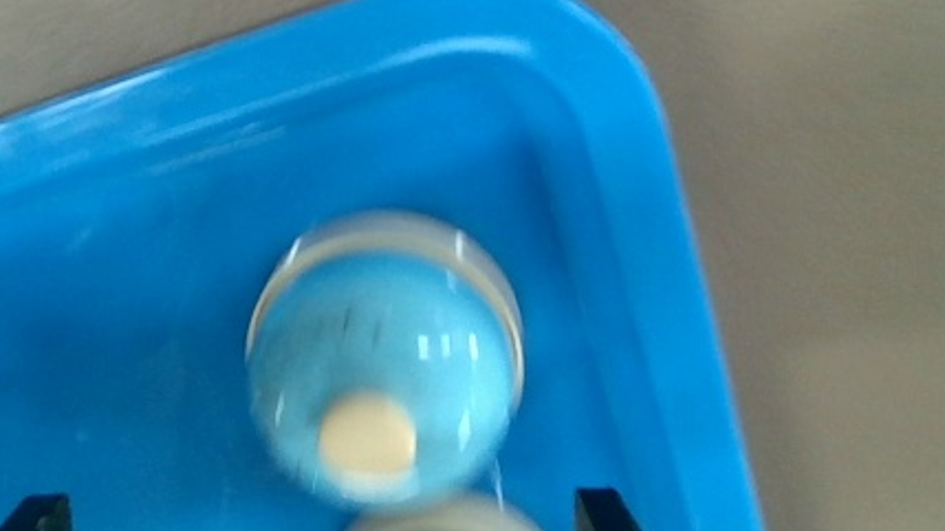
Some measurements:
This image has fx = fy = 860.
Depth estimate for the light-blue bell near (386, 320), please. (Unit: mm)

Approximately 175 millimetres.

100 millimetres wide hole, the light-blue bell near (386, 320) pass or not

Yes.

